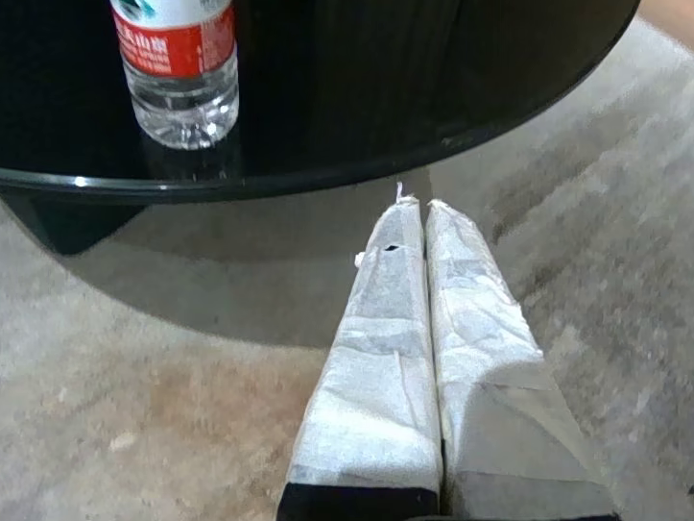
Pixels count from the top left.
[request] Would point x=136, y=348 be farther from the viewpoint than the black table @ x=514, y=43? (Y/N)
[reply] Y
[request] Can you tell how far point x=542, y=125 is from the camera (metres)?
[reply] 1.072 metres
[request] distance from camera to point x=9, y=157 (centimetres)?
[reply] 37.2 centimetres
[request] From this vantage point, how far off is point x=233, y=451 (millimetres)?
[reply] 719 millimetres
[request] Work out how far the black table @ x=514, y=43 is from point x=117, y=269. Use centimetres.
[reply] 57.9 centimetres
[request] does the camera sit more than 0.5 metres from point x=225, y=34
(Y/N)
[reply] N
